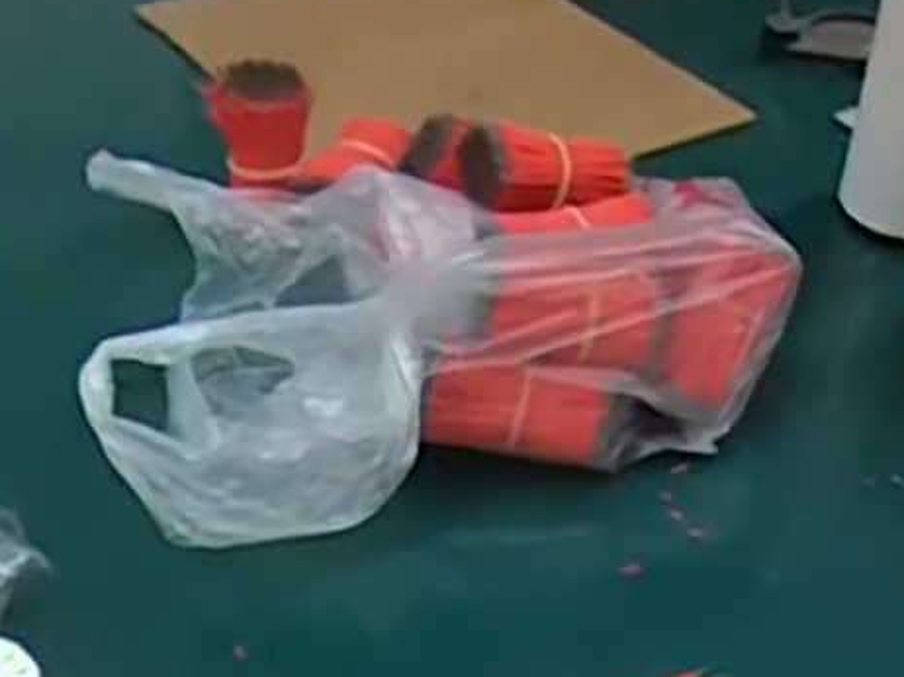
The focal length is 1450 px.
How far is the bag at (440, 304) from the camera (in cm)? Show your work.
Edge pixels: (90, 353), (776, 349)
Physical size ≈ 26.4 cm
Apparent size = √((776 - 90)² + (353 - 349)²) = 686 px
Depth = focal length · physical size / apparent size = 1450 · 26.4 / 686 = 55.8 cm
